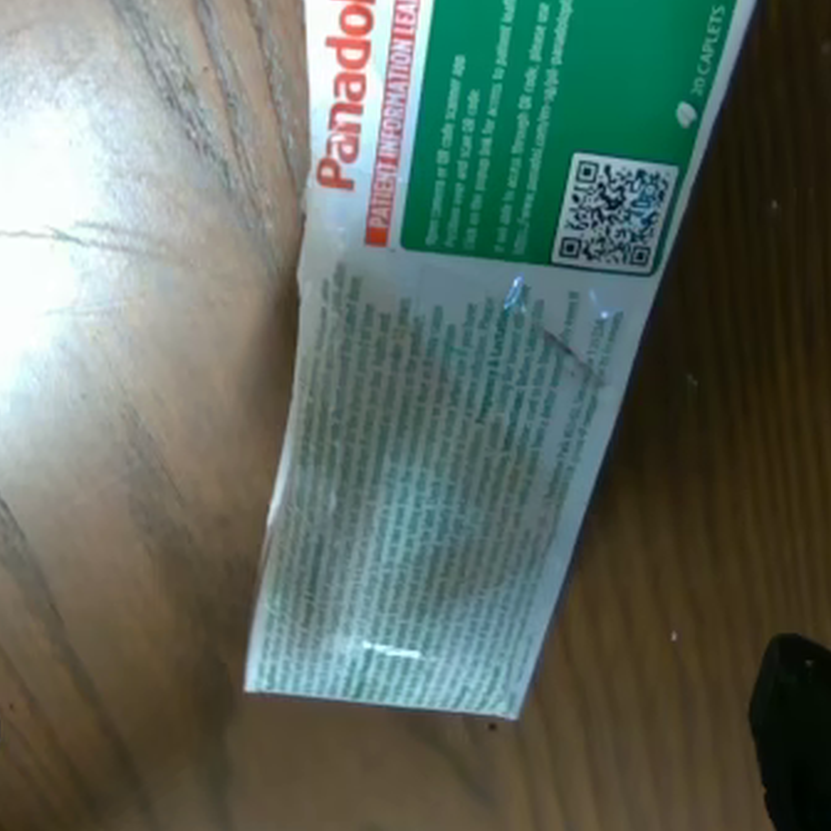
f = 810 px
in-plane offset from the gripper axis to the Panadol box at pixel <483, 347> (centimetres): 1.8 to the right, 3.1 up
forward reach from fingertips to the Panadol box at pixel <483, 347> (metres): 0.028
